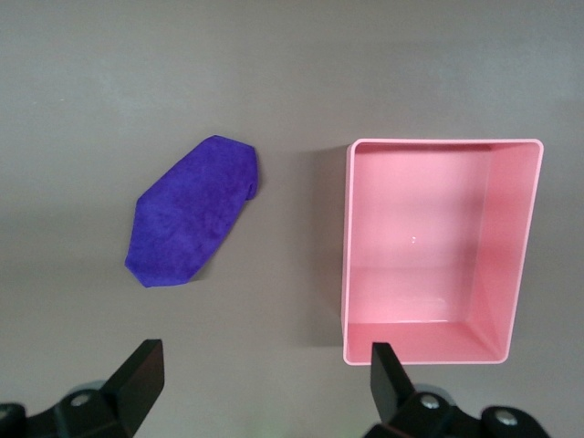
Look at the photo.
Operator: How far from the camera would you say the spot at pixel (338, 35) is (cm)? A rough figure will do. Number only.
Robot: 50
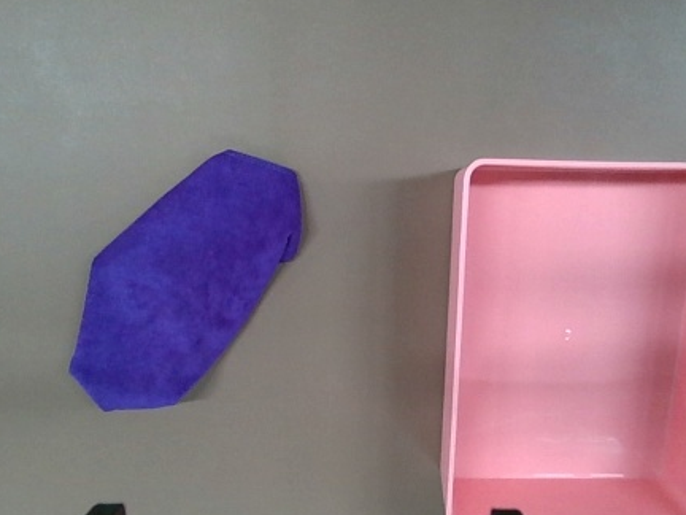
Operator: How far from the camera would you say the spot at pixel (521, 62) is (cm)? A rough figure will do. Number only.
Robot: 53
